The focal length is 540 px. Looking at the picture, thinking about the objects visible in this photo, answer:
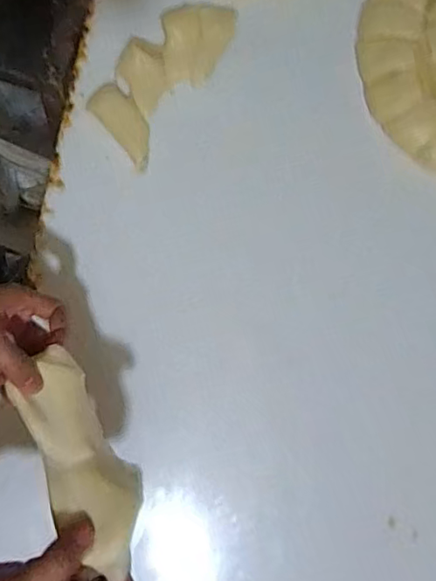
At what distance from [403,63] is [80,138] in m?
0.387

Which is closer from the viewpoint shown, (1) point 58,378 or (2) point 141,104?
(1) point 58,378

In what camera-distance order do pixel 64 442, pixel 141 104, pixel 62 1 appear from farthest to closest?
1. pixel 62 1
2. pixel 141 104
3. pixel 64 442

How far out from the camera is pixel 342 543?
0.658 m

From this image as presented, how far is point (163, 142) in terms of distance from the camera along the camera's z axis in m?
0.607

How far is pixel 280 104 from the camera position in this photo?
613 mm

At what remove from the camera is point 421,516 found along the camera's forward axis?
65.7cm

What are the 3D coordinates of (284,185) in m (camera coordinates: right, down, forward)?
(0.074, -0.126, 0.627)

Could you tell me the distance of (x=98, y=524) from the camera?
1.378 feet

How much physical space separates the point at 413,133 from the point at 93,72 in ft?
1.244

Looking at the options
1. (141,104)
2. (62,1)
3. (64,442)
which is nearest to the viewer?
(64,442)

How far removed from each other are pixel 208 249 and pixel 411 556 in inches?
15.07

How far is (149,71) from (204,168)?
13.5 centimetres

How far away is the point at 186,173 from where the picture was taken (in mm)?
612

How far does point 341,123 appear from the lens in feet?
2.028

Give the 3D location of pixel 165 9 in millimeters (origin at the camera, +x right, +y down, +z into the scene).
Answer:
(-63, -345, 610)

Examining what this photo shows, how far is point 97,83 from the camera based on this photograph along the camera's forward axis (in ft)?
1.994

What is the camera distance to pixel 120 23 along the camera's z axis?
2.000 feet

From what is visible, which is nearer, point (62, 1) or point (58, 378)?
point (58, 378)

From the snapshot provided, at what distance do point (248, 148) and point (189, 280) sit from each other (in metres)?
0.169

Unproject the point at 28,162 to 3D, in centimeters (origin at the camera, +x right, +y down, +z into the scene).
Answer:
(-49.3, -33.7, 132.2)

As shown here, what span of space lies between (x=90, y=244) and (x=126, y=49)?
0.238m

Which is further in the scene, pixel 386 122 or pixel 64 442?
pixel 386 122
